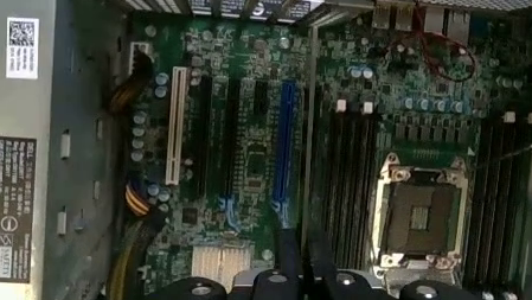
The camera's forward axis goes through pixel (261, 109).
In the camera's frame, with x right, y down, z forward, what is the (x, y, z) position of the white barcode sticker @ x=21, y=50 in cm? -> (-10.2, -2.5, 19.7)
